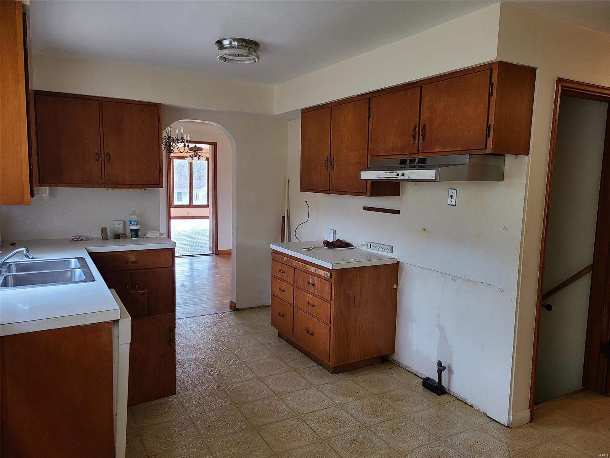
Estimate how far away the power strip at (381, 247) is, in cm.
385.5
